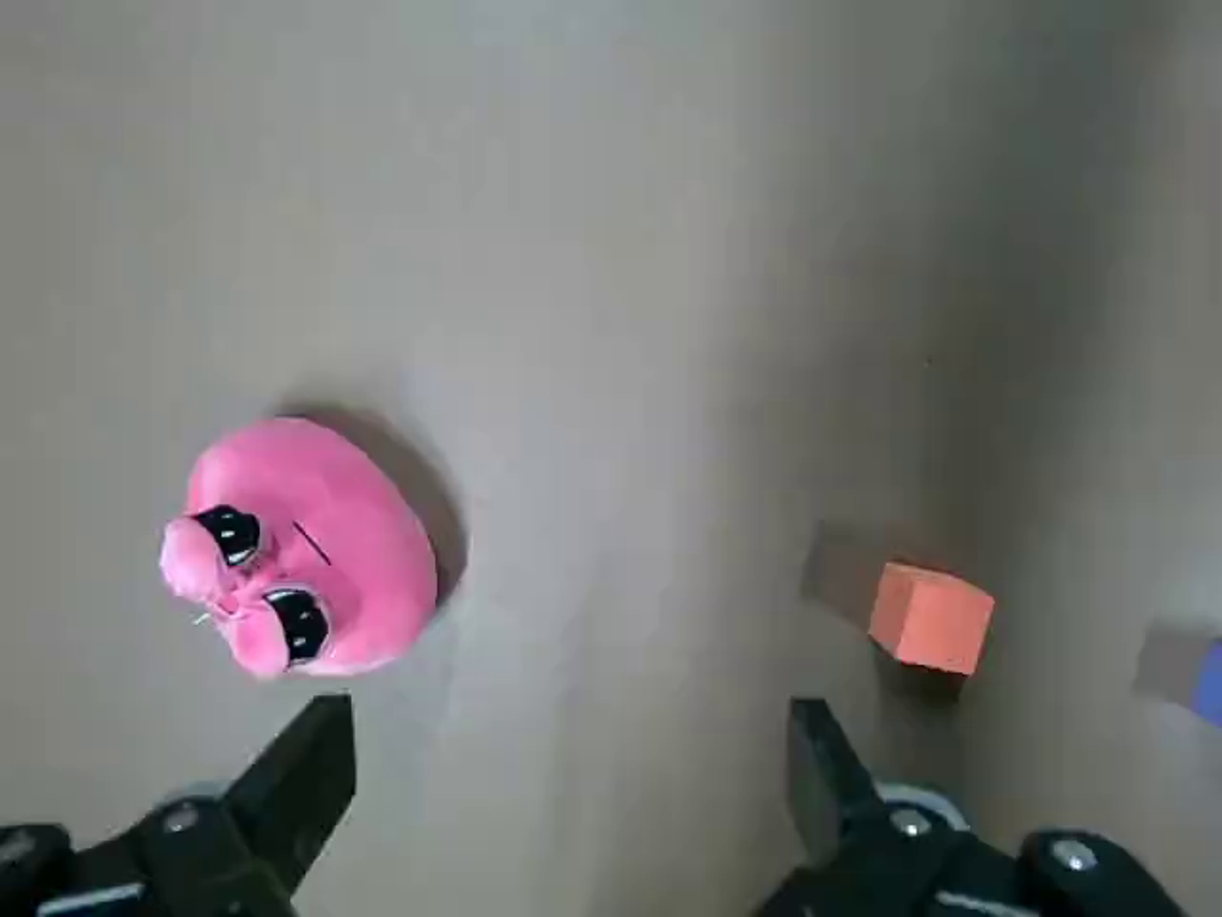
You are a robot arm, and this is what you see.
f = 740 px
Would shifting the pink plush a little to the left in the picture bring it closer to the orange foam square block seen at (930, 616) there?
[A] no [B] yes
A
After a horizontal flip of the image, would the pink plush sit on the right side of the orange foam square block seen at (930, 616)?
[A] no [B] yes
B
